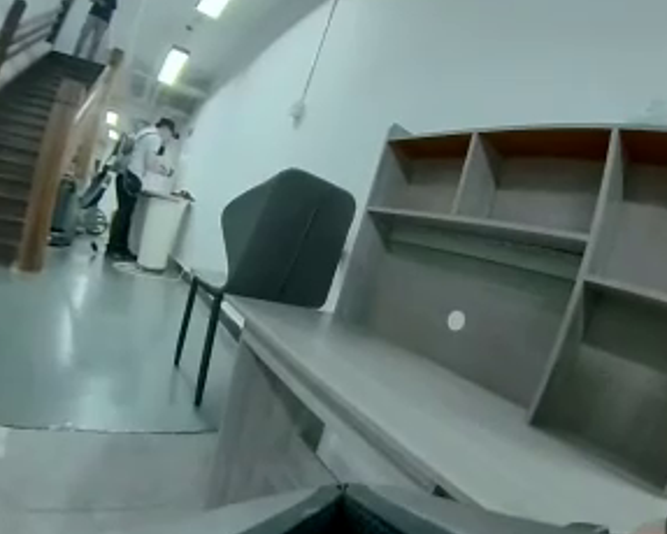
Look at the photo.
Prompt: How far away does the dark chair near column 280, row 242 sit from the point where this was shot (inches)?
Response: 39.9 inches.

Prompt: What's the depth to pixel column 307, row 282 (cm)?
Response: 110.4 centimeters.

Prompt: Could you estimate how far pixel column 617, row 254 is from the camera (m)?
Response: 0.575 meters.

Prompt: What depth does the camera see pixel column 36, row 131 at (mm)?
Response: 2813 millimeters.

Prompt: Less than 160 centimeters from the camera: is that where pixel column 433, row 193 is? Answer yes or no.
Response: Yes.

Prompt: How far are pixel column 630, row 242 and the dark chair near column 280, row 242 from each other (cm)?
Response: 85.0 centimeters.

